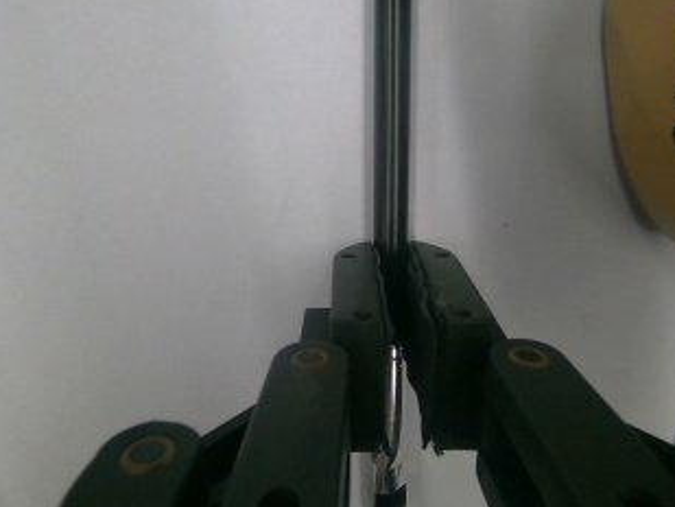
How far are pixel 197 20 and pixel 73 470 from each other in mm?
112

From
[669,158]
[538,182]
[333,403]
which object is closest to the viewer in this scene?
[333,403]

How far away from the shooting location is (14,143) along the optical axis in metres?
0.105

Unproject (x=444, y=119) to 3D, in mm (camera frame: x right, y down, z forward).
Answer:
(23, -29, 103)

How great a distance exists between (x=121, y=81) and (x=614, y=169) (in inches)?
4.33

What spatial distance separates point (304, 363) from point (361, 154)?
54mm

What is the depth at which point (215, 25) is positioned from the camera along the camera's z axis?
0.327 feet

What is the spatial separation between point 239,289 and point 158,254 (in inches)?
0.78

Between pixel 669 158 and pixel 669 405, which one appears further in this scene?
pixel 669 405

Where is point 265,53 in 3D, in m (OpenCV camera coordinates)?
(-0.015, -0.042, 0.101)

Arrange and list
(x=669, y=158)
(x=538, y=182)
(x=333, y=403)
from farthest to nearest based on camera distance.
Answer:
(x=538, y=182) → (x=669, y=158) → (x=333, y=403)

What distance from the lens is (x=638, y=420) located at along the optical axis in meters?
0.117

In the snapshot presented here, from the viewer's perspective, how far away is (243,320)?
112mm

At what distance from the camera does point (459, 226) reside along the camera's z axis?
10.8 cm

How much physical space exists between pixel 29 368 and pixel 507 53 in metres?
0.132

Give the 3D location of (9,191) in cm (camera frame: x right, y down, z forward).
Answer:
(-7.3, -1.4, 10.7)

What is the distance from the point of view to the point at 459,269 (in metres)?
0.082

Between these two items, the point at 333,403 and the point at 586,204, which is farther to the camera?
the point at 586,204

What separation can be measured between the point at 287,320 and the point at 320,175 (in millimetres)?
34

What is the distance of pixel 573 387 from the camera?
0.060 metres

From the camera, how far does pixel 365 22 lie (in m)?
0.098

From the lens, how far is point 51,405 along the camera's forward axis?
0.117 metres
